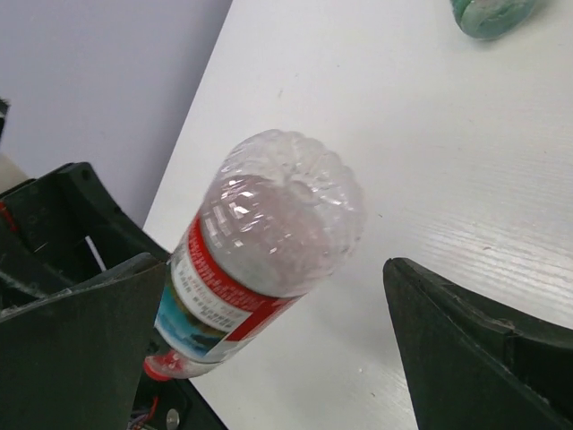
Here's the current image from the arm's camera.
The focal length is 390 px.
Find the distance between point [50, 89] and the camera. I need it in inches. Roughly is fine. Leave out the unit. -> 24
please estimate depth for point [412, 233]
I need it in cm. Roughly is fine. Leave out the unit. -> 37
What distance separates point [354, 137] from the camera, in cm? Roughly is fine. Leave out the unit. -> 45
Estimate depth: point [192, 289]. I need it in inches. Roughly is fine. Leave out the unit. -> 7
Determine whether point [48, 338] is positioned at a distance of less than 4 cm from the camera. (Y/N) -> N
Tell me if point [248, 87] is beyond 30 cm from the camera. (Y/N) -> Y
